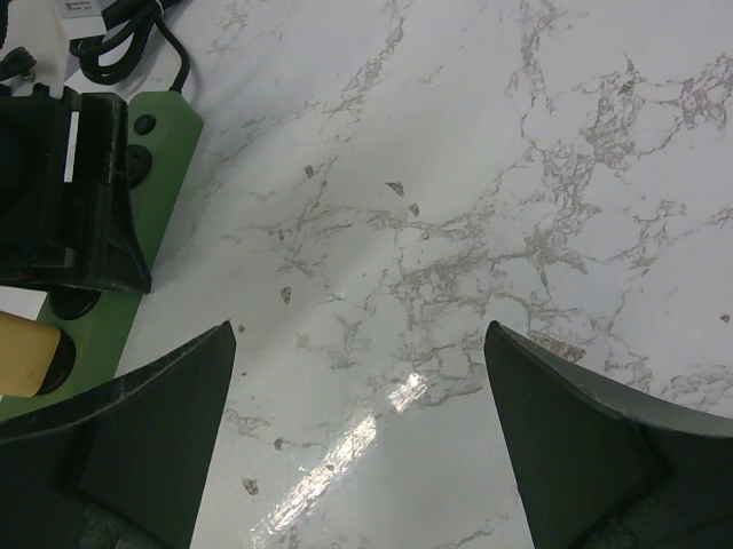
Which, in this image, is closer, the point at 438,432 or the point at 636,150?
the point at 438,432

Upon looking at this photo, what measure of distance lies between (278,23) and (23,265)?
0.27 meters

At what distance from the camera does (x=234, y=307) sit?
273 millimetres

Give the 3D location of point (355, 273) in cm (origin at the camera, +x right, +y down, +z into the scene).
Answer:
(-0.5, -0.1, 25.7)

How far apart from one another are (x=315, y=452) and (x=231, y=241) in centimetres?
14.3

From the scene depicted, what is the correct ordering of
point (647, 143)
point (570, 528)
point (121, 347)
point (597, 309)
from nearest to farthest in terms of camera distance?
point (570, 528) → point (597, 309) → point (647, 143) → point (121, 347)

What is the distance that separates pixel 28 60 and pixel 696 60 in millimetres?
345

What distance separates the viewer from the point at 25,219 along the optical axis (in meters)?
0.20

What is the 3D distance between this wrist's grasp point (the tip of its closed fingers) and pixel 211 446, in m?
0.06

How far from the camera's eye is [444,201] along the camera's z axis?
0.26 m

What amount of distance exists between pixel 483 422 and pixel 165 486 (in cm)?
15.0

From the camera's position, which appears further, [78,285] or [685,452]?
[78,285]

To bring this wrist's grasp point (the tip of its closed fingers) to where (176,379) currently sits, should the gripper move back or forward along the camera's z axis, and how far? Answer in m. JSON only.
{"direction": "back", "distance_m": 0.044}

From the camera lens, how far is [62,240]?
0.22m

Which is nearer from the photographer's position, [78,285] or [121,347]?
[78,285]

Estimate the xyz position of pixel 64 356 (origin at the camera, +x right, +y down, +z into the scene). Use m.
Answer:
(-0.178, 0.048, 0.264)

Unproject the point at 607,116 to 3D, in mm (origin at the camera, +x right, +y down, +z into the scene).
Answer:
(135, -89, 246)

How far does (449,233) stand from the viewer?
249 mm

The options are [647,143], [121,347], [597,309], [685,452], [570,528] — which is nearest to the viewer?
[685,452]

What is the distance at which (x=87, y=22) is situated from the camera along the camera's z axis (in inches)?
9.23

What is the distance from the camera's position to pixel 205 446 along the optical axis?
0.12 metres

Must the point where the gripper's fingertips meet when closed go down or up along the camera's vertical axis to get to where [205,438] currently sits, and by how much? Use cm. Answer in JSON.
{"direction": "down", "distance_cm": 2.4}

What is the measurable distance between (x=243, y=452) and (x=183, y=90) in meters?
0.29

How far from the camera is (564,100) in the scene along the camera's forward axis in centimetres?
25.8

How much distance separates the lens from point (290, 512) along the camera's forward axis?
0.718 feet

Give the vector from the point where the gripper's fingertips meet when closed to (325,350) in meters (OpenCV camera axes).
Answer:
(-0.019, 0.020, 0.096)

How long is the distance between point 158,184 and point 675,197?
1.025ft
